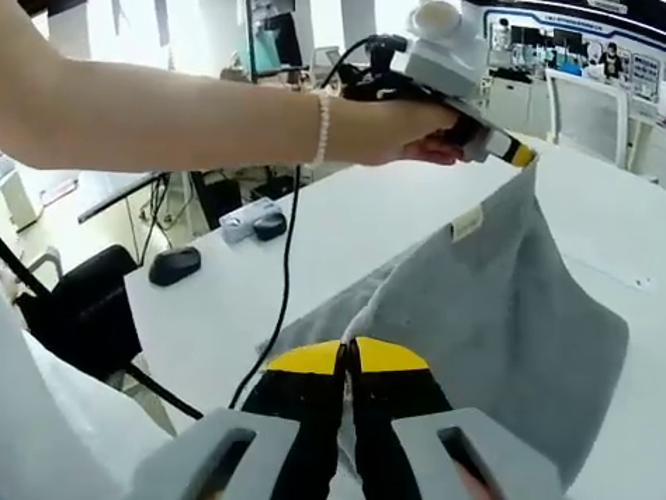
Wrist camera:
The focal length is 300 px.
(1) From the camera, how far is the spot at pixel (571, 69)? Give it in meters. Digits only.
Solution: 2.025
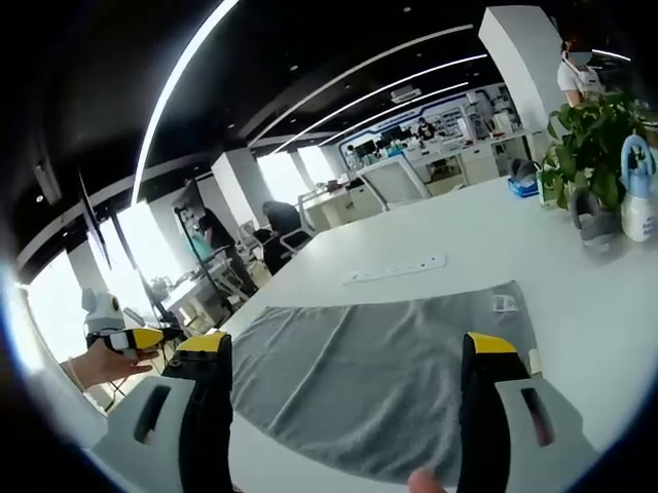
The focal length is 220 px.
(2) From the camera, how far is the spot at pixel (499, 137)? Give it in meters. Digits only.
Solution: 1.939
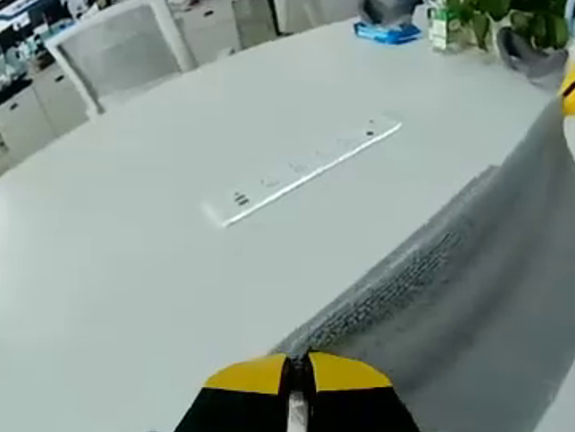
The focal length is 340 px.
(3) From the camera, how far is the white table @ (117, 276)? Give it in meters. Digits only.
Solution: 0.339
